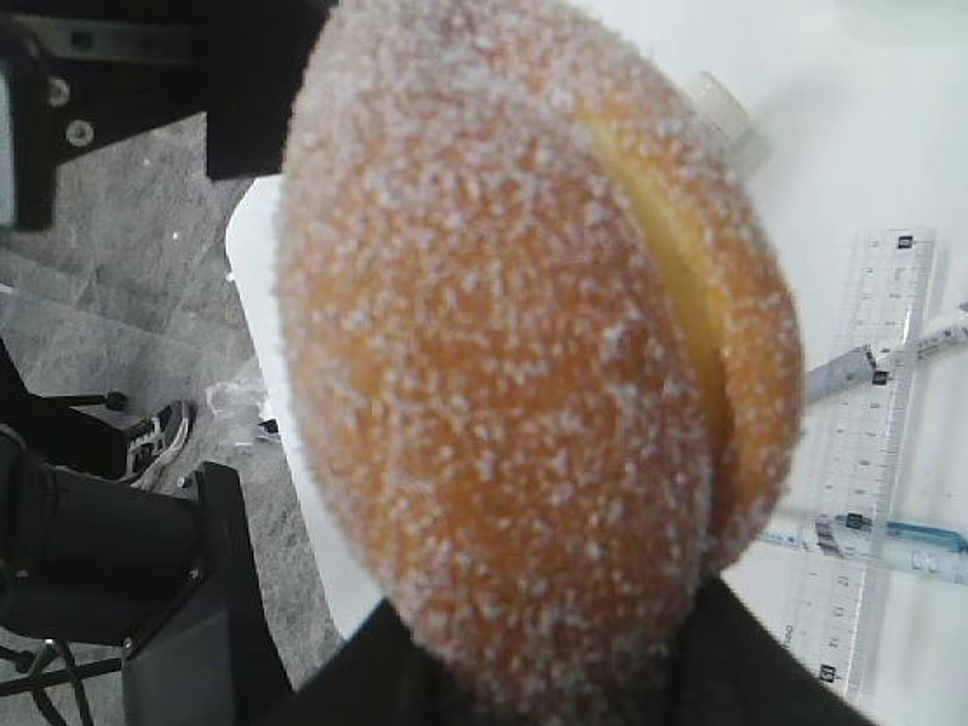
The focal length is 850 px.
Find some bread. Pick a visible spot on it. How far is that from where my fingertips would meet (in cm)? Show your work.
Where the fingertips would meet: at (551, 562), depth ≈ 12.1 cm
Bread: at (539, 320), depth ≈ 7.6 cm
Forward = object depth - fingertip depth = 7.6 - 12.1 = -4.5 cm
Right of the fingertips ≈ -0.1 cm
Down from the fingertips ≈ -3.1 cm
Total distance = sqrt(forward^2 + right^2 + down^2) = sqrt((-4.5)^2 + (-0.1)^2 + (-3.1)^2) = 5.5 cm
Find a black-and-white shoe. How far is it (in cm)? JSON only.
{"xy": [157, 438], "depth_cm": 210.7}
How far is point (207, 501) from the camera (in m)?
0.56
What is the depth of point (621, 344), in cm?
7.7
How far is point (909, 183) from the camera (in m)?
0.32
